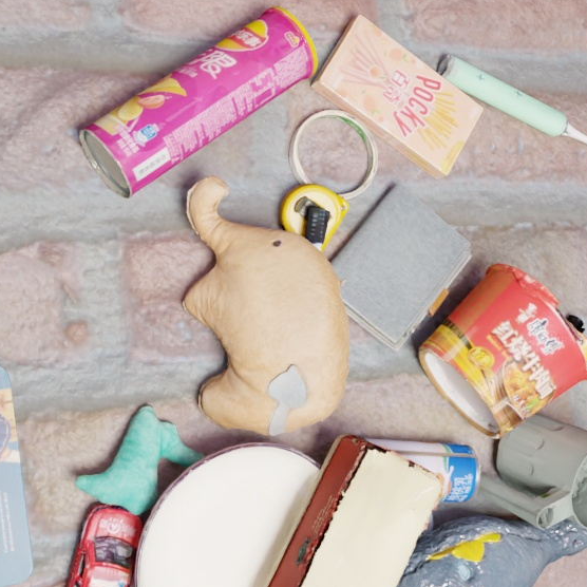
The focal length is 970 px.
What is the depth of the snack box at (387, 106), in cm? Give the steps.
Edges: (333, 49), (464, 145)
Physical size parallel to the image plane ≈ 15.7 cm
Size in the image = sqrt((464 - 333)^2 + (145 - 49)^2) = 162 px
Depth = focal length * physical size / size in the image = 970 * 15.7 / 162 = 94.0 cm
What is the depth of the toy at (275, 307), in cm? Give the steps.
Edges: (223, 181), (223, 428)
Physical size parallel to the image plane ≈ 21.1 cm
Size in the image = 428 - 181 = 247 px
Depth = focal length * physical size / size in the image = 970 * 21.1 / 247 = 82.9 cm
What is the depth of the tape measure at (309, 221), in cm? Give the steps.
Edges: (284, 196), (338, 227)
Physical size parallel to the image plane ≈ 5.7 cm
Size in the image = sqrt((338 - 284)^2 + (227 - 196)^2) = 62 px
Depth = focal length * physical size / size in the image = 970 * 5.7 / 62 = 89.2 cm
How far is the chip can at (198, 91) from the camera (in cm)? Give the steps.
Edges: (95, 169), (304, 30)
Physical size parallel to the image plane ≈ 21.8 cm
Size in the image = sqrt((304 - 95)^2 + (169 - 30)^2) = 251 px
Depth = focal length * physical size / size in the image = 970 * 21.8 / 251 = 84.2 cm
